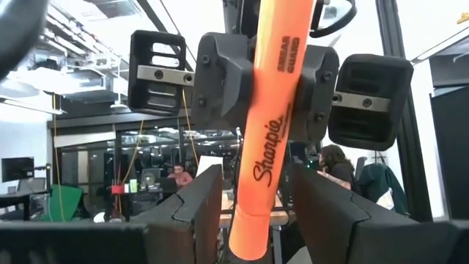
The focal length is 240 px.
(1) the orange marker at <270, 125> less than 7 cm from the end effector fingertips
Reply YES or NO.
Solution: YES
